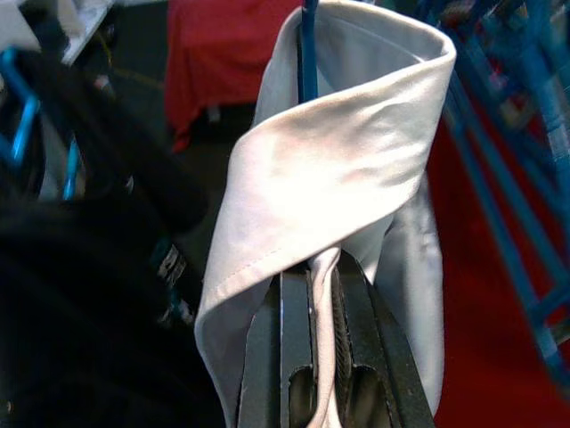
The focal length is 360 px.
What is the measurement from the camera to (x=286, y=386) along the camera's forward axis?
62 mm

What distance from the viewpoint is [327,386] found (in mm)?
68

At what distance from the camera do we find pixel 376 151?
9.5cm

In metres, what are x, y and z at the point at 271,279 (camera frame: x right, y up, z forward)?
(-0.004, -0.017, 0.087)

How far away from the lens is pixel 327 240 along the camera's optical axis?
3.35 inches

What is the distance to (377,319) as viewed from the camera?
0.074m

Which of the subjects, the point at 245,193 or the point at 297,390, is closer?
the point at 297,390

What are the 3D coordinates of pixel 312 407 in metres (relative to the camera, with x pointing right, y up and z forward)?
(0.005, -0.038, 0.068)

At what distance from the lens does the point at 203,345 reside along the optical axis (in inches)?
3.93

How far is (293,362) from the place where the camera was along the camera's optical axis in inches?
2.59

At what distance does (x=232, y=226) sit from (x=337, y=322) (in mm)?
38

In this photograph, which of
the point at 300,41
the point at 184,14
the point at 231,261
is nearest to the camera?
the point at 231,261

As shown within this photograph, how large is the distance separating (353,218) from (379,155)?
0.019 metres

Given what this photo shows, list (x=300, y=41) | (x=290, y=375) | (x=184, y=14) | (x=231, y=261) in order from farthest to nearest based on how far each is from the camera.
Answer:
1. (x=184, y=14)
2. (x=300, y=41)
3. (x=231, y=261)
4. (x=290, y=375)

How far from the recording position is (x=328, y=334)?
0.236 ft

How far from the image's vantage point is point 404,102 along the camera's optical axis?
0.095m

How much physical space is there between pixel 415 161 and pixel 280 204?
0.040m

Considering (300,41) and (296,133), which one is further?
(300,41)

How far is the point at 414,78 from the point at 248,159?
0.049 metres

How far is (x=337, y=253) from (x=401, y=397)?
0.033 m

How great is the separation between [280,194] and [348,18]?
0.090 meters

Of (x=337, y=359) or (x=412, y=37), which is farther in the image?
(x=412, y=37)

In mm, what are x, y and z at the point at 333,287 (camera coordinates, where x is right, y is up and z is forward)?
(10, -17, 78)
